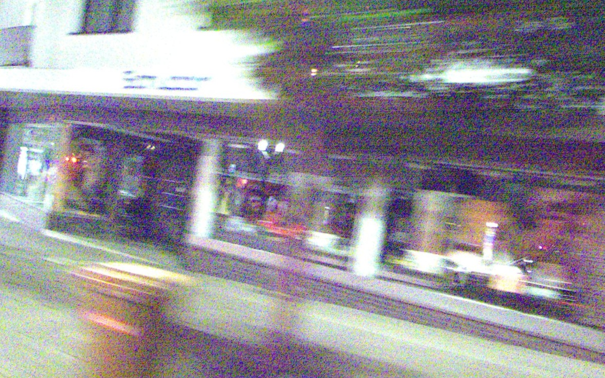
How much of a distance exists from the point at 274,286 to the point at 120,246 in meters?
4.49

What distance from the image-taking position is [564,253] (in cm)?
707

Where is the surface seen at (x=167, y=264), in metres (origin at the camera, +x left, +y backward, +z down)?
(2.66, -9.86, 1.44)

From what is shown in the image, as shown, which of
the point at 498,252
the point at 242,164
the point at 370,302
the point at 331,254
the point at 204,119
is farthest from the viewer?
the point at 242,164

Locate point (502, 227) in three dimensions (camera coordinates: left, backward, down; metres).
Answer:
(-2.96, -7.50, 0.55)

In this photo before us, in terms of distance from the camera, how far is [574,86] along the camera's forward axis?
5.98 ft

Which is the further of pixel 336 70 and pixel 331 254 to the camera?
pixel 331 254

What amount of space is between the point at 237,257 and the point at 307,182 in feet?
15.8

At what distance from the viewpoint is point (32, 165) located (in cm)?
1522

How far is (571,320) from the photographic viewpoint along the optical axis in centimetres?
636

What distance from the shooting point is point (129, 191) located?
71.3 feet

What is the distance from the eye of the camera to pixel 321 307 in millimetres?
7489

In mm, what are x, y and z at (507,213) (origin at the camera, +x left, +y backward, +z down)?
(-3012, -7457, 351)

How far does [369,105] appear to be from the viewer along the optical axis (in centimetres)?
184

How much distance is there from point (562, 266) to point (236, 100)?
17.0ft

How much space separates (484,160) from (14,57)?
44.1 feet

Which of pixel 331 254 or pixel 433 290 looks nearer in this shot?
pixel 433 290

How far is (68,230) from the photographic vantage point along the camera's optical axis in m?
12.1

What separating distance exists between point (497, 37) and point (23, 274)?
7272 millimetres

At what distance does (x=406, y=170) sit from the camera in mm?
2621

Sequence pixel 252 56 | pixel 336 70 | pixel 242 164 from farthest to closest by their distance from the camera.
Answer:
pixel 242 164
pixel 252 56
pixel 336 70

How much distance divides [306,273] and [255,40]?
2623 mm

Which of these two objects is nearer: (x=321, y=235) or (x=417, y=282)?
(x=417, y=282)
